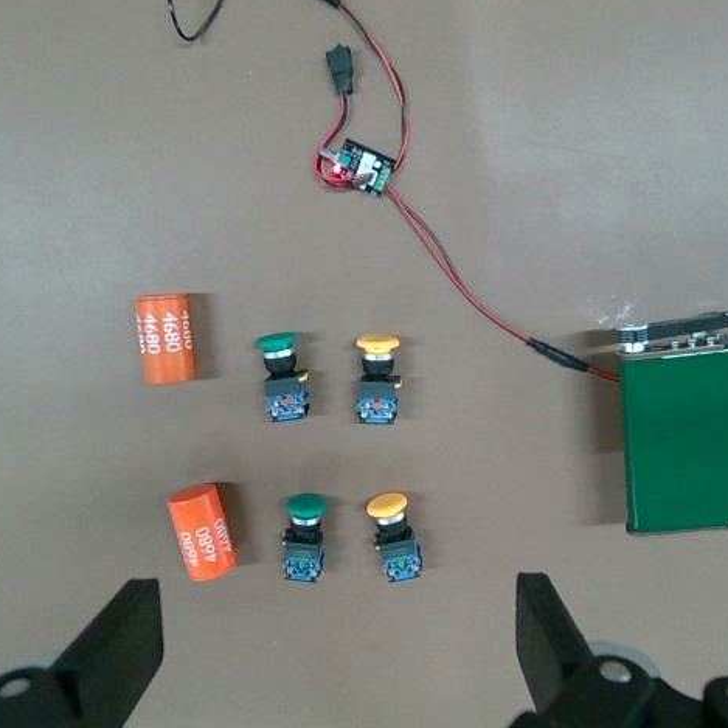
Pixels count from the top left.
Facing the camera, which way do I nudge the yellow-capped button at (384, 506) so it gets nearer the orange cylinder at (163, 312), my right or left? right
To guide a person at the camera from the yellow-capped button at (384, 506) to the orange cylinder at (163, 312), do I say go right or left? left
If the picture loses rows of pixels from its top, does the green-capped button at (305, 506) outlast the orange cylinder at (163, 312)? yes
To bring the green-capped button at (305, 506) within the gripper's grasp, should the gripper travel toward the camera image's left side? yes
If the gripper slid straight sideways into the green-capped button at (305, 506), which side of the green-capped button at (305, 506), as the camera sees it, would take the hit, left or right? right
